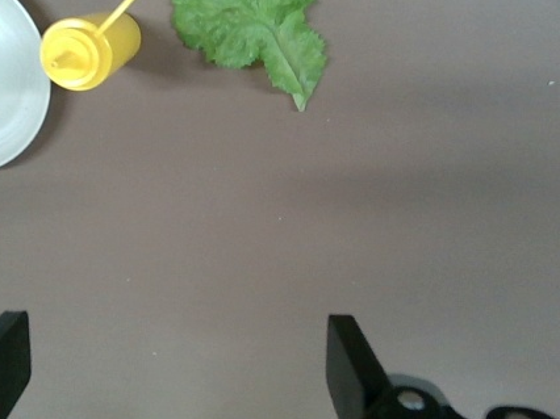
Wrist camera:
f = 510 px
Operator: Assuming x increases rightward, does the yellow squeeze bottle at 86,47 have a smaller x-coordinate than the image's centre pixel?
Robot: Yes
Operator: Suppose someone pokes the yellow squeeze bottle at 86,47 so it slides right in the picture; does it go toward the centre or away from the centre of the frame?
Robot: Toward the centre
